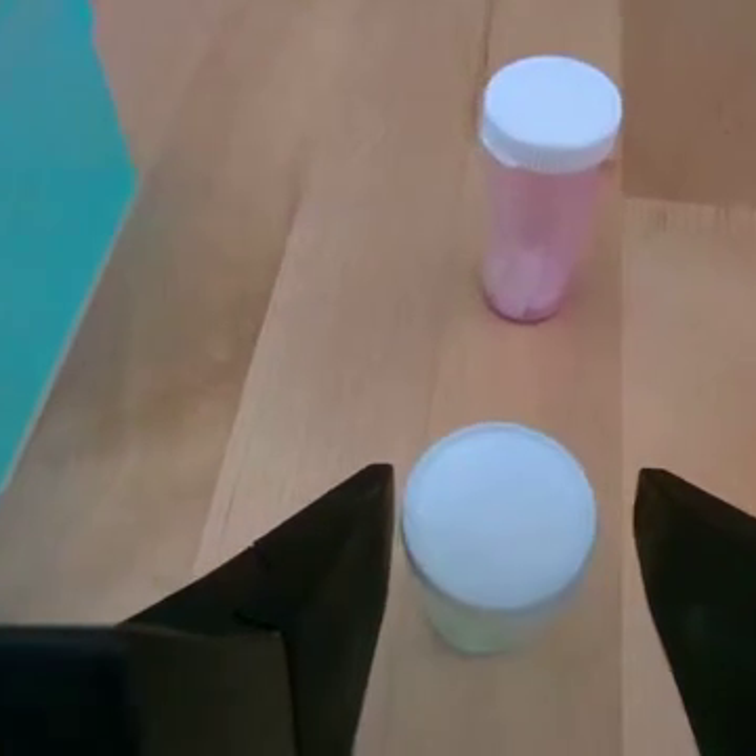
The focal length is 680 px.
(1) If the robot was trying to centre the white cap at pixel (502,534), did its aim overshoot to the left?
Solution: yes
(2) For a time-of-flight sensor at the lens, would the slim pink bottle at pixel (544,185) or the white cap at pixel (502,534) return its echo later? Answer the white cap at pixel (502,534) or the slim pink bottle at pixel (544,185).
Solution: the slim pink bottle
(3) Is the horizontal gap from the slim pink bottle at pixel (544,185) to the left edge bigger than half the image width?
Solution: yes
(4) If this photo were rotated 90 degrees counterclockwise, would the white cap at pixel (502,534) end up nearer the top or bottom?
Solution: top
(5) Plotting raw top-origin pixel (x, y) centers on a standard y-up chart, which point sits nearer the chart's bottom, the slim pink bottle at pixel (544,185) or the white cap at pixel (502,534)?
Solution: the slim pink bottle
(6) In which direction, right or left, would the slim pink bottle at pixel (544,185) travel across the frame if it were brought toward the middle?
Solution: left
